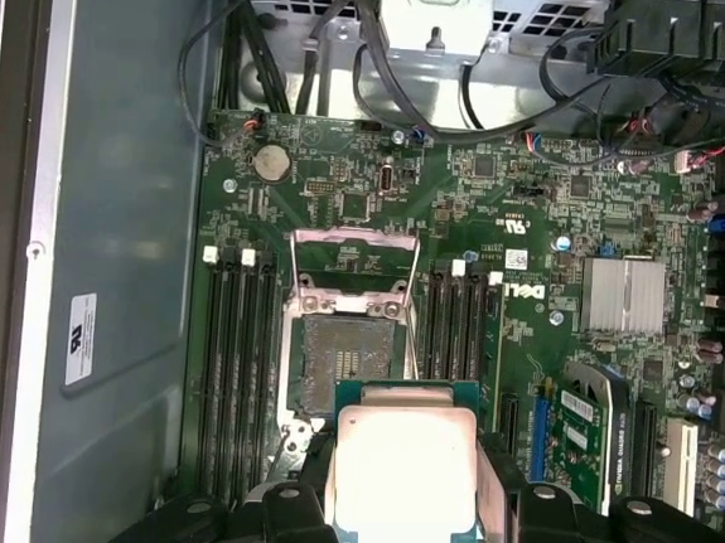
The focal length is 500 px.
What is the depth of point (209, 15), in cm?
28.1
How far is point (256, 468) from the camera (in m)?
0.283
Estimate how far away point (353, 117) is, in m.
0.305
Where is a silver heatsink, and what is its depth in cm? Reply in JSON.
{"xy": [624, 290], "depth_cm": 28.6}
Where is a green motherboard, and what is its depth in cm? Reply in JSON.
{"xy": [510, 224], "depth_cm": 29.4}
